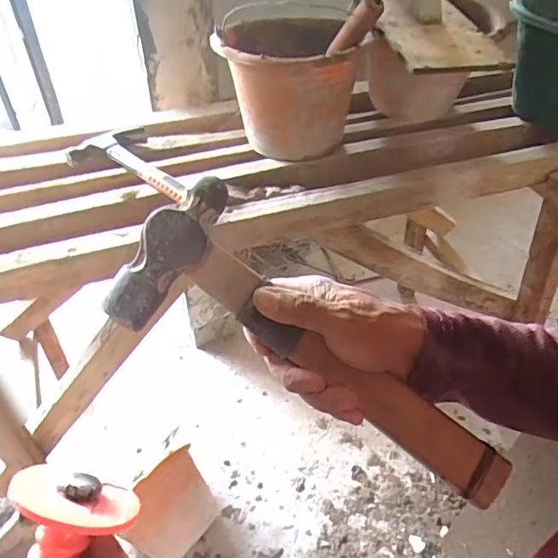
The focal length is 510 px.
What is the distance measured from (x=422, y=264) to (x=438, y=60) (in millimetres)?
383

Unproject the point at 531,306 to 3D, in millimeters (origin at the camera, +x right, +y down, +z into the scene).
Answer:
(520, 57, 1059)

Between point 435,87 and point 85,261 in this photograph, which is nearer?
point 85,261

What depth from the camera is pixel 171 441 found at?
130.9 cm

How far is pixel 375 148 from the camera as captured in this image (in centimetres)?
85.7

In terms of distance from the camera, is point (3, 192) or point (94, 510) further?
point (3, 192)

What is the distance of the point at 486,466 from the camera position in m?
0.36

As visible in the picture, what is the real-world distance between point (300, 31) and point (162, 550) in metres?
1.04

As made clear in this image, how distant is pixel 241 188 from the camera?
77.3 cm

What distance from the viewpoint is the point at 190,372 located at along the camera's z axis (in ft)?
4.78

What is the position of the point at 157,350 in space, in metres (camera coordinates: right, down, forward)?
(-0.340, 0.199, 1.441)

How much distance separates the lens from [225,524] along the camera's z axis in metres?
1.25

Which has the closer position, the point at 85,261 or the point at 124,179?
the point at 85,261

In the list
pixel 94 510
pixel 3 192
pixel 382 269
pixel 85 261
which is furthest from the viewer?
pixel 382 269

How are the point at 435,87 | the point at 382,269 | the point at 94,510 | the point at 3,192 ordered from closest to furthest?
1. the point at 94,510
2. the point at 3,192
3. the point at 435,87
4. the point at 382,269

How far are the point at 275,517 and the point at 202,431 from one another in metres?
0.30

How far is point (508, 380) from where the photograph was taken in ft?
1.13

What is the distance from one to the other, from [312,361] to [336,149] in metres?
0.54

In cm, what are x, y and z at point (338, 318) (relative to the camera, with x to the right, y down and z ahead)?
(3.7, 2.4, 31.3)

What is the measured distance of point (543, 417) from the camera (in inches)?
14.62

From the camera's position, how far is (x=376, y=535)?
123.0cm

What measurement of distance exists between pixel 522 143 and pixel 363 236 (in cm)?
33.5

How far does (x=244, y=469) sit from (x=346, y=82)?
1.00 meters
